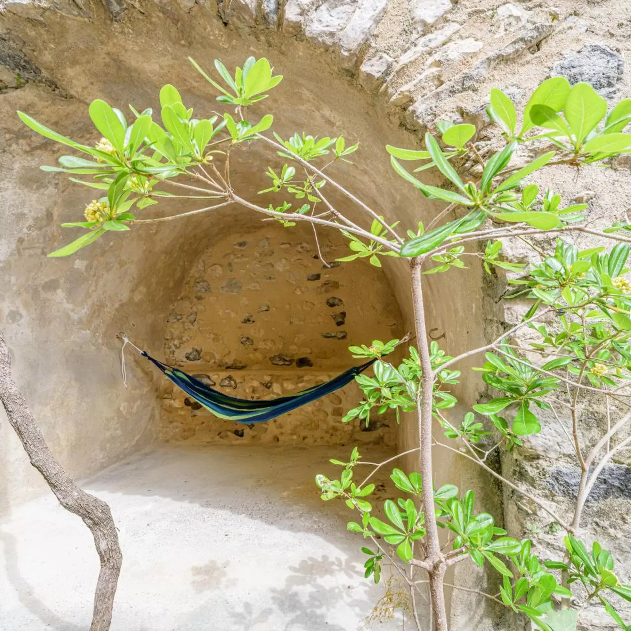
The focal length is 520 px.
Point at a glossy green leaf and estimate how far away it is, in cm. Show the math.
Pixel: (54, 134)
Opposite edges: (16, 113), (95, 155)
Apparent size = sqrt((95 - 16)**2 + (155 - 113)**2) = 89 px
Physical size ~ 9.2 cm
Depth = focal length * physical size / apparent size = 520 * 9.2 / 89 = 53.8 cm
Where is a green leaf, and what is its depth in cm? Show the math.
Pixel: (428, 187)
Opposite edges: (391, 165), (470, 205)
Apparent size = sqrt((470 - 391)**2 + (205 - 165)**2) = 89 px
Physical size ~ 8.8 cm
Depth = focal length * physical size / apparent size = 520 * 8.8 / 89 = 51.4 cm
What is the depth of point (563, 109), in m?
0.493
